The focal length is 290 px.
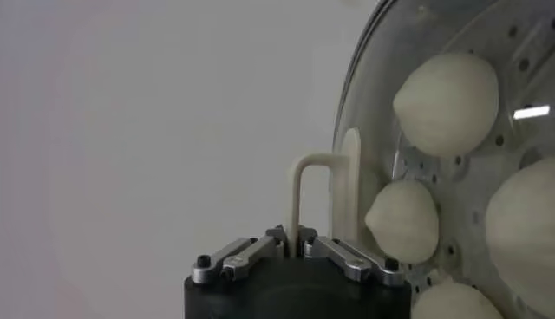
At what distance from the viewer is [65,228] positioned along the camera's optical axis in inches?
18.86

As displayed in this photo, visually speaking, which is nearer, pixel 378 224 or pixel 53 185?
pixel 378 224

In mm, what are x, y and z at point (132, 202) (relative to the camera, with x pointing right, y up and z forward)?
(-249, -65, 487)

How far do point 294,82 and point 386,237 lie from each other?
341mm

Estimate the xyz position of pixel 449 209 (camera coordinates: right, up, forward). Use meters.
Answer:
(0.150, -0.039, 0.247)

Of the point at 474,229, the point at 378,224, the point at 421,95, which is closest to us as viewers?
the point at 421,95

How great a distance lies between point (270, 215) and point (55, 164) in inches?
14.97

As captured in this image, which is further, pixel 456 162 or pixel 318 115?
pixel 318 115

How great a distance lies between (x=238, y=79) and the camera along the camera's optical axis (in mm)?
514

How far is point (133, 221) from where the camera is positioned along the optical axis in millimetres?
484

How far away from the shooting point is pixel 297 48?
52.5 centimetres

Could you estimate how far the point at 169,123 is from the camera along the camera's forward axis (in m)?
0.501

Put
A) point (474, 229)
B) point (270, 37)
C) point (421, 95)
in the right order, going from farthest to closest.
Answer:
point (270, 37) → point (474, 229) → point (421, 95)

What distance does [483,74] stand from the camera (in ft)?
0.612

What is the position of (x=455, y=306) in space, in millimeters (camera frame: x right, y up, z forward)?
(126, -100, 200)

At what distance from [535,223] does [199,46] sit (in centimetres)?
52.0

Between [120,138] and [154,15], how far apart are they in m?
0.229

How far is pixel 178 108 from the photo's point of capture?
0.504 m

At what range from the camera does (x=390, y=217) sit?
0.263 metres

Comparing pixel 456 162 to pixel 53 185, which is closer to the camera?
pixel 456 162

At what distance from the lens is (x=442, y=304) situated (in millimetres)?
207

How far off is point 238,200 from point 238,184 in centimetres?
2.9

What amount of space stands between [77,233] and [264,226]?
317 millimetres
